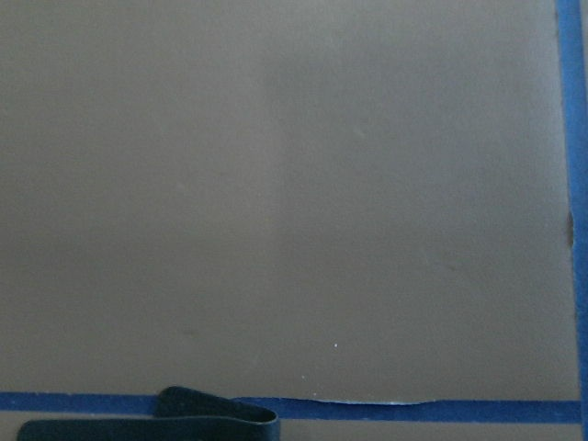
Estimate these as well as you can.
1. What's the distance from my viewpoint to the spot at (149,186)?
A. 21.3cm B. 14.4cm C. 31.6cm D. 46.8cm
A
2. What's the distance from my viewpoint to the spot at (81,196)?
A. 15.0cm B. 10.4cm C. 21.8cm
C
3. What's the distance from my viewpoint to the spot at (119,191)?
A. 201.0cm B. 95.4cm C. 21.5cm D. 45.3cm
C
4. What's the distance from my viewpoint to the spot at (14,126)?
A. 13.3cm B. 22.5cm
B
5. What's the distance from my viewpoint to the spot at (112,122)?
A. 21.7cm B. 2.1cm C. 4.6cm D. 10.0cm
A
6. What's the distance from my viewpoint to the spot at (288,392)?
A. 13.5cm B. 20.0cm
B
